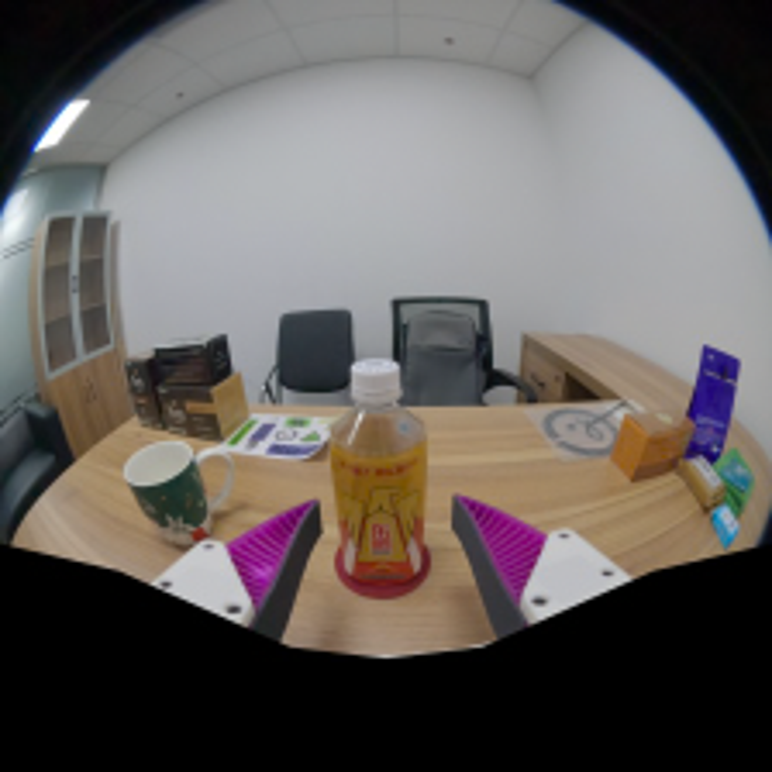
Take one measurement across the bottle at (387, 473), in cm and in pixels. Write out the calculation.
True size ≈ 5.6 cm
Edges: (332, 473), (425, 473)
Size in pixels = 425 - 332 = 93 px
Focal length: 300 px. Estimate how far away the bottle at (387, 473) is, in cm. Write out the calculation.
Depth = focal length × true size / size in pixels = 300 × 5.6 / 93 = 18.1 cm
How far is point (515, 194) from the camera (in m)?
1.380
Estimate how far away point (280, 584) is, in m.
0.080
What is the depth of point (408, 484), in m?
0.170
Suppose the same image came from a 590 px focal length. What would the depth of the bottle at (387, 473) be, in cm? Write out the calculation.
Depth = focal length × true size / size in pixels = 590 × 5.6 / 93 = 35.5 cm
